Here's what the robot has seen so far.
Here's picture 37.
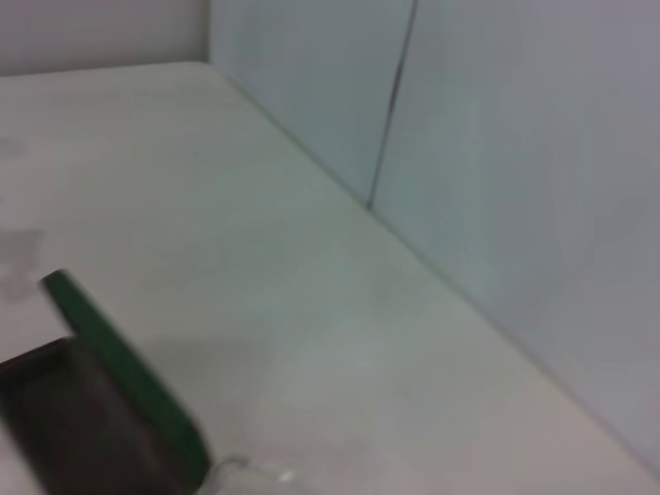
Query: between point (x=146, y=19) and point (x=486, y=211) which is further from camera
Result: point (x=146, y=19)
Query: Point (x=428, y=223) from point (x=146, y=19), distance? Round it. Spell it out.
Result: twenty inches
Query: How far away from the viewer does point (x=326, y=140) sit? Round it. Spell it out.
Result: twenty-eight inches
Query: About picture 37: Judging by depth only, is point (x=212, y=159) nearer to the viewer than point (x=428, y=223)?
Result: nope
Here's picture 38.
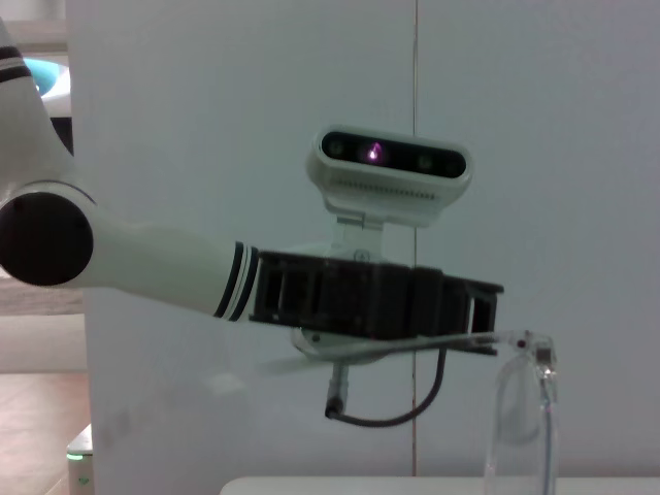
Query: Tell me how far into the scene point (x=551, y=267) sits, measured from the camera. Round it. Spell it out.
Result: twenty-nine inches
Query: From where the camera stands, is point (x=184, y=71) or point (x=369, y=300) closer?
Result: point (x=369, y=300)
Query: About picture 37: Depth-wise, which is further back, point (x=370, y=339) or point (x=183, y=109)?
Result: point (x=183, y=109)
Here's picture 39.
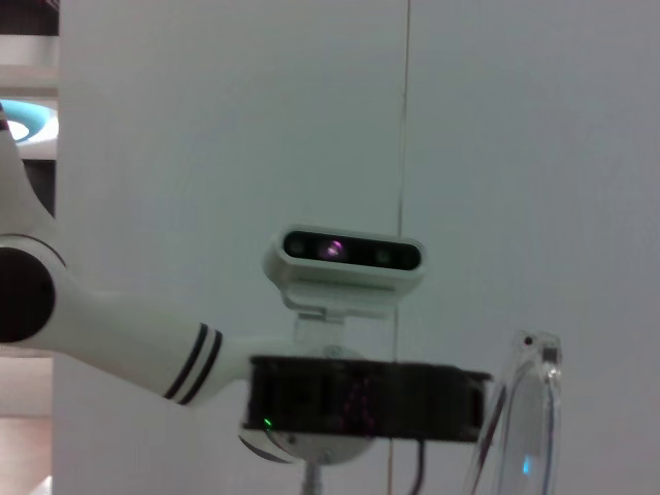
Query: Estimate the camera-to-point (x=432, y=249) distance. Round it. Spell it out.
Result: twenty-nine inches
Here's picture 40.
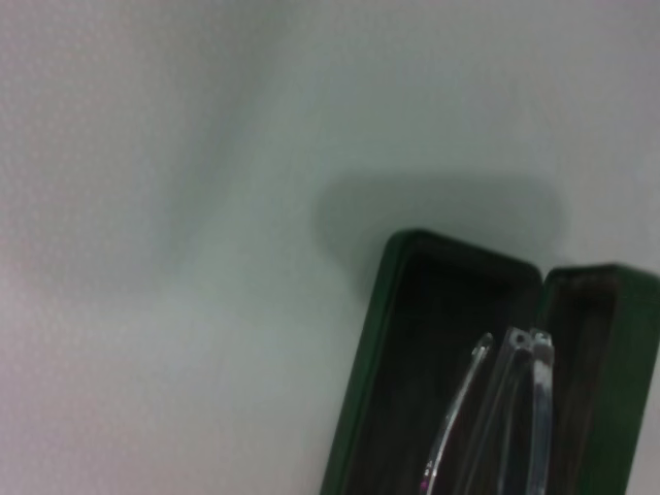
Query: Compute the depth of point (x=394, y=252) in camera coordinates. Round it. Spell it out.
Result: ten inches
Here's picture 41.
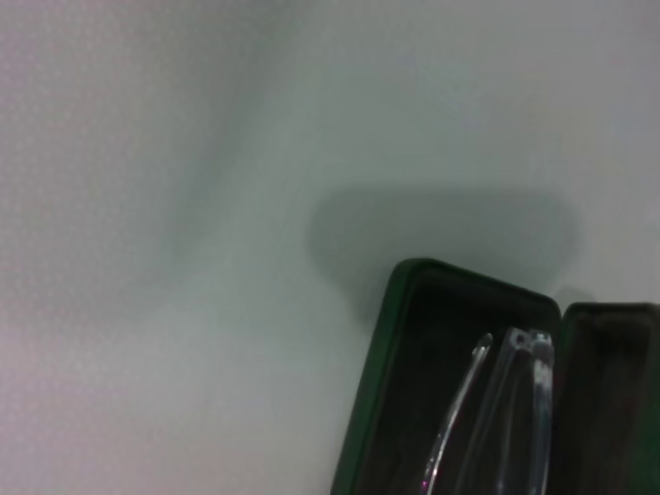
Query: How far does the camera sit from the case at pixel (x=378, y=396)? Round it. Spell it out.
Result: eight inches
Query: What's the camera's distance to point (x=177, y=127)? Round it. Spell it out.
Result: eight inches
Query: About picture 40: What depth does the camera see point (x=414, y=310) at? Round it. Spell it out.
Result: nine inches
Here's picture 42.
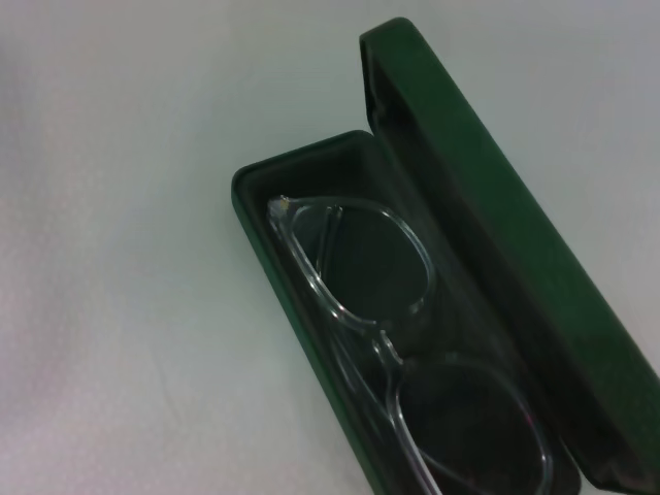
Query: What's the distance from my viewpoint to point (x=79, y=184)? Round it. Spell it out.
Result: ten inches
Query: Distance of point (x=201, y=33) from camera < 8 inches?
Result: nope
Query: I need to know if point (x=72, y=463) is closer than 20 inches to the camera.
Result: yep
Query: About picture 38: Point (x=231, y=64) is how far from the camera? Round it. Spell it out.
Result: twenty-eight inches
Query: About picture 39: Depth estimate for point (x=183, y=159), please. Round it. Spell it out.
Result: twenty-eight inches
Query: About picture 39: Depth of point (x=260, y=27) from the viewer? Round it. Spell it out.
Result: twenty-eight inches
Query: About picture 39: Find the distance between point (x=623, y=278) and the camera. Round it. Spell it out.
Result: twenty-eight inches
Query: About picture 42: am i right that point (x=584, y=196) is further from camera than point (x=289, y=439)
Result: yep
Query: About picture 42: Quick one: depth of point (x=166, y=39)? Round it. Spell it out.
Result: twelve inches
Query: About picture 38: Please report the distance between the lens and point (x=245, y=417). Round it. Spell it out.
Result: thirty-one inches
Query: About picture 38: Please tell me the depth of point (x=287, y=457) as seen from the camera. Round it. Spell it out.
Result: thirty-one inches
